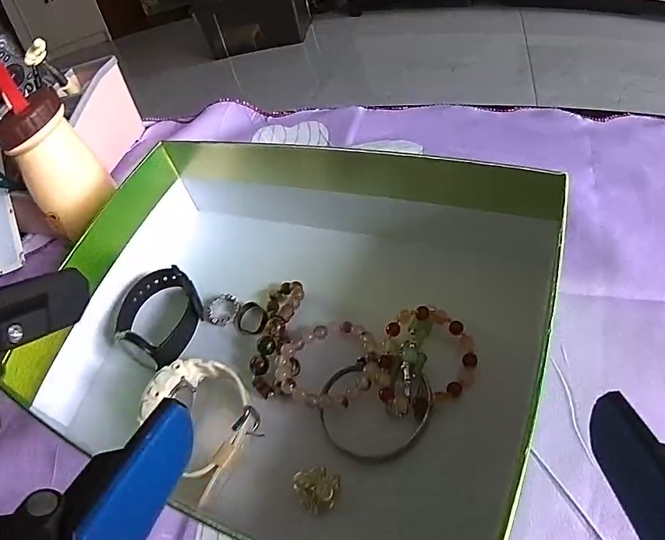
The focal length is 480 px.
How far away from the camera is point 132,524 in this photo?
80 mm

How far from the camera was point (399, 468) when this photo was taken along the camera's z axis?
221 mm

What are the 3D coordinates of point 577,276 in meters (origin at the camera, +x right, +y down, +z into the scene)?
(0.148, 0.004, 0.266)

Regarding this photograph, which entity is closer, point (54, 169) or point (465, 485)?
point (465, 485)

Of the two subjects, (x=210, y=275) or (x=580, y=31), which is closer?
(x=210, y=275)

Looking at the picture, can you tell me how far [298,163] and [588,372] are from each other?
0.209 metres

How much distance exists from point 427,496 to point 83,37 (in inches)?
116.18

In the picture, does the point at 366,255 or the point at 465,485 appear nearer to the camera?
the point at 465,485

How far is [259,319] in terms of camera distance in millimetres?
300

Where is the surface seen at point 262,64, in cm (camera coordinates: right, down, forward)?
(-26.0, -71.2, 155.8)

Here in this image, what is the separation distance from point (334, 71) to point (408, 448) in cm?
137.4

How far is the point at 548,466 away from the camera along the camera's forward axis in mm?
204

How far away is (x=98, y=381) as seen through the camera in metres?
0.299

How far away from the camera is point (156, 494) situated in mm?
90

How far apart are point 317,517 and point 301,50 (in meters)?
1.615

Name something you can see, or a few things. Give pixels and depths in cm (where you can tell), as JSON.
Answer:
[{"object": "cream watch", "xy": [200, 372], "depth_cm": 26.1}, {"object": "green box", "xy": [550, 262]}, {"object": "metal bangle", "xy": [371, 446]}, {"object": "black watch", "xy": [160, 309], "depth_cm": 32.4}]

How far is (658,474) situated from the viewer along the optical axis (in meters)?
0.068

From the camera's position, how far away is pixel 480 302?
0.268 metres
